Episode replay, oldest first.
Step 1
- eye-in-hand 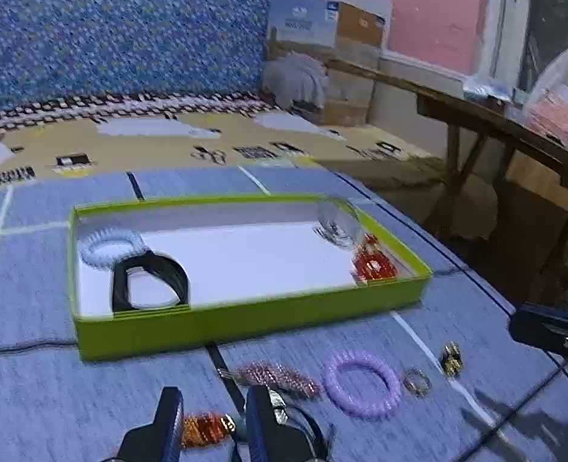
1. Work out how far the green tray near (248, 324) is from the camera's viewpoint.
22.6 centimetres
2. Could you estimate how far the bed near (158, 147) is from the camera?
82.2 centimetres
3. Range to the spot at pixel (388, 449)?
17.6 centimetres
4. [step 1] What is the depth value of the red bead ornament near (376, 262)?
32.5 centimetres
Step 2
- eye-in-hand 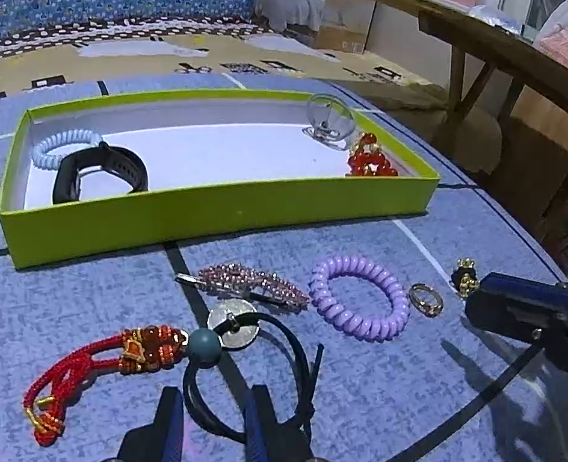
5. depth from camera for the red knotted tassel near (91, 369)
11.4 centimetres
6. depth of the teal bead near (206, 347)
13.2 centimetres
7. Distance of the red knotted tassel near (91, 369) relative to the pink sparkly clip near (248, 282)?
8.1 centimetres
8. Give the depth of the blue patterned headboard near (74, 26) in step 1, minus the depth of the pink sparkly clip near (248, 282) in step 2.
88.3 centimetres
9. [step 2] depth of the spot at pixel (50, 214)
13.7 centimetres
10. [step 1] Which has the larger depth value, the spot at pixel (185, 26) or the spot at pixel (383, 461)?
the spot at pixel (185, 26)
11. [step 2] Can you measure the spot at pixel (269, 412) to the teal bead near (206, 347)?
4.5 centimetres
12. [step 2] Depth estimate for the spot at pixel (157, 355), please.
12.6 centimetres
